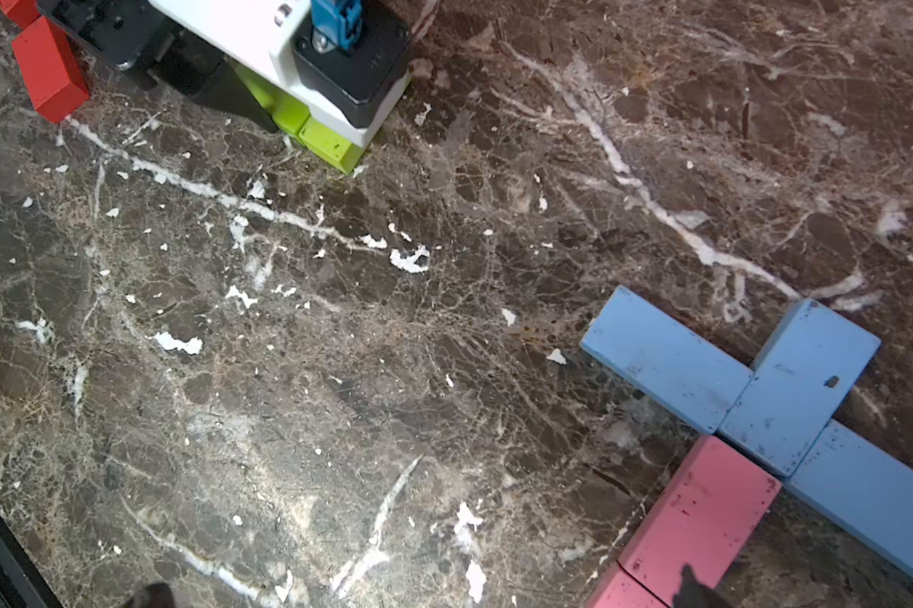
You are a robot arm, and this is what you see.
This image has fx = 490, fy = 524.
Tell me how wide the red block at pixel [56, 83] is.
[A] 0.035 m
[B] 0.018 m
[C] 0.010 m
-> [A] 0.035 m
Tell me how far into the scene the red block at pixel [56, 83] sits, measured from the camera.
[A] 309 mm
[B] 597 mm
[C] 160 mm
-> [A] 309 mm
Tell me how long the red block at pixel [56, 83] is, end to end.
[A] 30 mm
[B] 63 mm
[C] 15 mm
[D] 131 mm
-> [B] 63 mm
